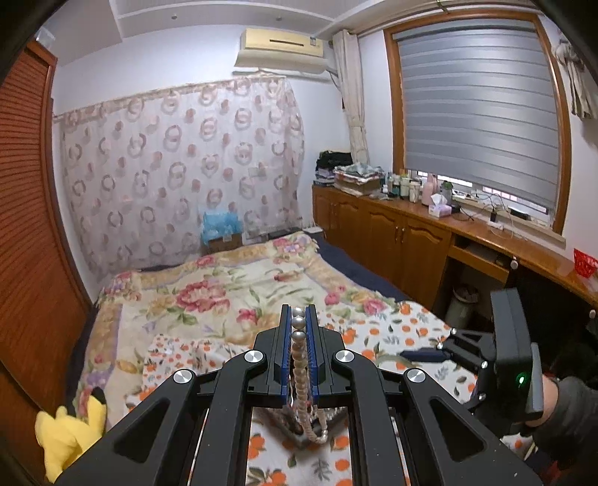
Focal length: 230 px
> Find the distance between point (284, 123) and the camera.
Looks like 75.2 inches.
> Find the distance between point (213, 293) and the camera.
Looks like 41.9 inches.
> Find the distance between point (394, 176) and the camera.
Looks like 69.5 inches.
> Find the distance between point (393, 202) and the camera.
Looks like 62.4 inches.
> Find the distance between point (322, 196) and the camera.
Looks like 87.8 inches.
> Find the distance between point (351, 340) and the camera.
Looks like 16.9 inches.
